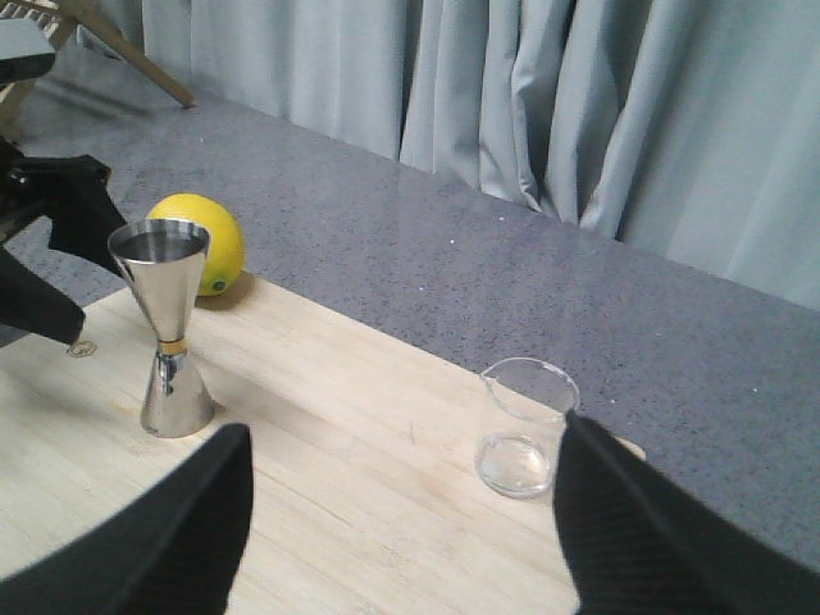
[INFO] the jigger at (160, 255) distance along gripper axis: 20.3 centimetres
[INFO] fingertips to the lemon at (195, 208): 38.0 centimetres
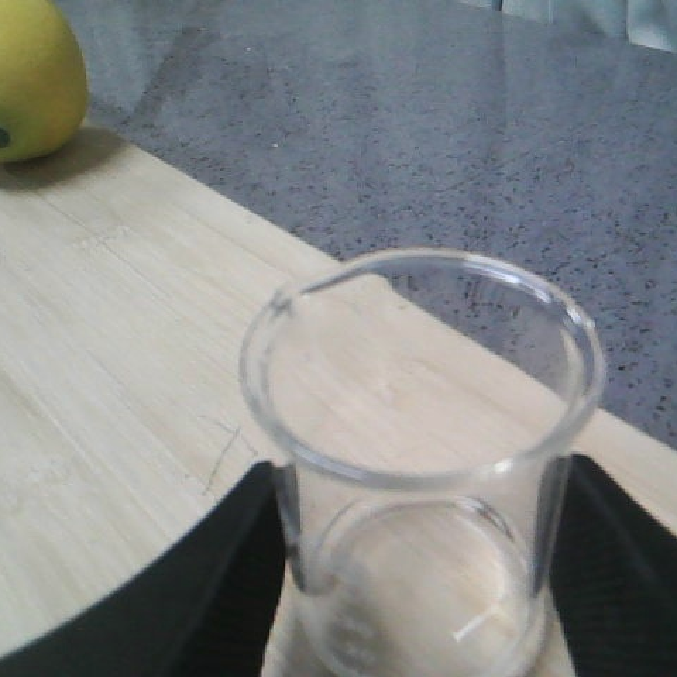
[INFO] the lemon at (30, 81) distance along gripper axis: 17.7 centimetres
